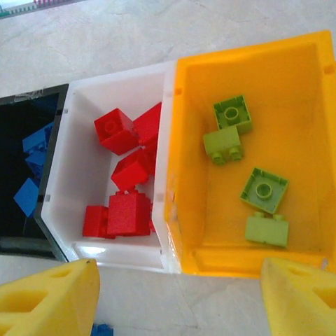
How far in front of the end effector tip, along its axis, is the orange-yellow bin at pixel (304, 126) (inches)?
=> 7.1 in
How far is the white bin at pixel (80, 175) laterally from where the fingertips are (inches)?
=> 3.9 in left
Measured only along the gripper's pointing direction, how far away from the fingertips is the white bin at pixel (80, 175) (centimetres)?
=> 17.8 cm
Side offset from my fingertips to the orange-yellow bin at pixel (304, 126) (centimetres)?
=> 11.9 cm right
